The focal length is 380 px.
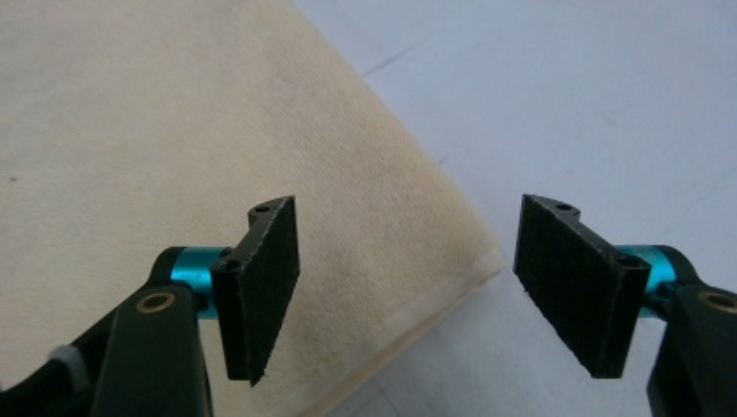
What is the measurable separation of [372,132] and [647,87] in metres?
0.130

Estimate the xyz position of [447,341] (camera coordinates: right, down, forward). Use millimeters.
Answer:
(27, 43, 124)

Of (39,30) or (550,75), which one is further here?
(39,30)

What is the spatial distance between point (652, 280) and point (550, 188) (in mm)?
81

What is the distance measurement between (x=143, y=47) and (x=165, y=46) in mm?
13

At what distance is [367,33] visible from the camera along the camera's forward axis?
190 mm

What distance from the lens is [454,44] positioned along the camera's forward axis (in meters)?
0.186

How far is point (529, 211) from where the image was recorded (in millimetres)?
95

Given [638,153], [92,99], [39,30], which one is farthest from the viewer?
[39,30]

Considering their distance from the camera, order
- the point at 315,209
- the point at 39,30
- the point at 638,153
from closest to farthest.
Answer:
the point at 315,209 < the point at 638,153 < the point at 39,30

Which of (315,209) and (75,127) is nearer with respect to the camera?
(315,209)

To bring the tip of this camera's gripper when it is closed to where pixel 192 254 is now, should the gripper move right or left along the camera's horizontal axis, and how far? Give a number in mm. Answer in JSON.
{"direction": "left", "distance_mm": 45}

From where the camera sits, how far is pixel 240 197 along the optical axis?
5.86 inches

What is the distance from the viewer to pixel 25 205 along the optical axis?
153 mm

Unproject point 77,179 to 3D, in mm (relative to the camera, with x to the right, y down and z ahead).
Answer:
(-122, -13, 158)

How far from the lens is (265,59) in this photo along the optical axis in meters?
0.177

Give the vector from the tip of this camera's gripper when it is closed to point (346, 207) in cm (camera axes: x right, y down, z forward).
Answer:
(-1.6, -0.9, 1.5)

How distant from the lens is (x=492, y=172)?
0.500 ft

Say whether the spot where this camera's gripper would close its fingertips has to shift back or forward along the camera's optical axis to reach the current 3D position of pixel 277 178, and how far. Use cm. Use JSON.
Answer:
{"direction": "forward", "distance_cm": 3.4}

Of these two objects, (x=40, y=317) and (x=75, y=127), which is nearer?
(x=40, y=317)

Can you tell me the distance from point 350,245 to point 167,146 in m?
0.100

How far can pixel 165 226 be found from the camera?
14.7 cm

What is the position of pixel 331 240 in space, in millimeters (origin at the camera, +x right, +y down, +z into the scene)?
(-12, 10, 122)

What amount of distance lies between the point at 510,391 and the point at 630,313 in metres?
0.063

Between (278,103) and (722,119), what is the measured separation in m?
0.190

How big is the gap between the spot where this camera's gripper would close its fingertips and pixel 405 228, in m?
0.007

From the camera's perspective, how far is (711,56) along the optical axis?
0.176 meters
